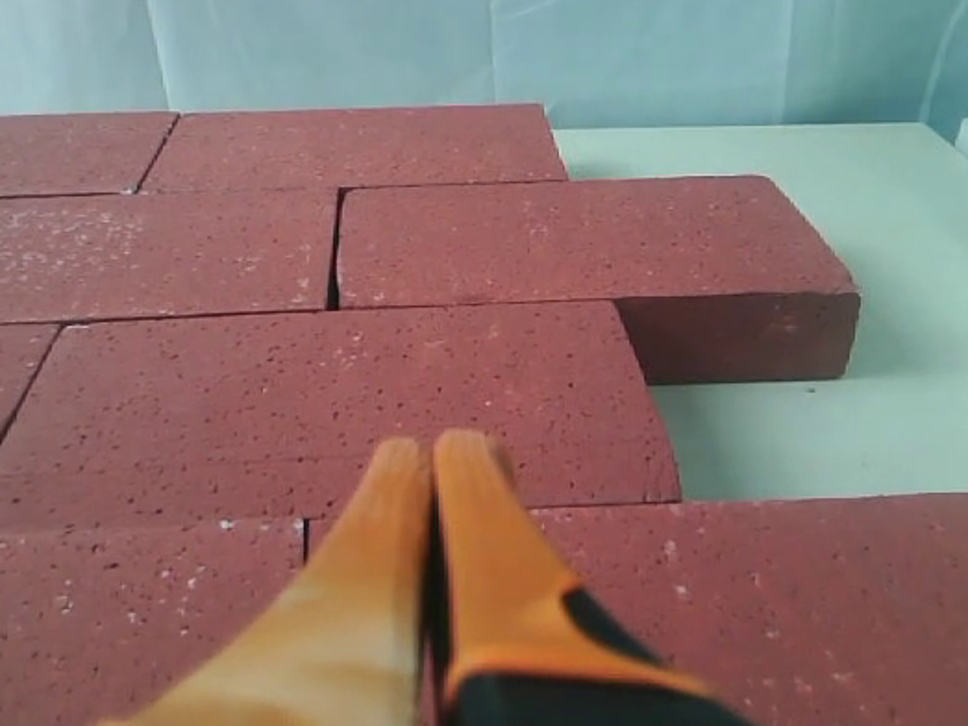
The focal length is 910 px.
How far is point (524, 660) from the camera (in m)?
0.069
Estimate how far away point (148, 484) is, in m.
0.311
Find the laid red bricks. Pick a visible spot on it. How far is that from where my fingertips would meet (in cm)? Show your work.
Where the fingertips would meet: at (437, 501), depth ~ 12.0 cm
Laid red bricks: at (335, 400), depth ~ 34.6 cm
Forward = object depth - fingertip depth = 34.6 - 12.0 = 22.6 cm
Right of the fingertips ~ -3.9 cm
Down from the fingertips ~ 2.2 cm
Distance = sqrt(forward**2 + right**2 + down**2) = sqrt(22.6**2 + (-3.9)**2 + 2.2**2) = 23.0 cm
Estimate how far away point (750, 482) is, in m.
0.377
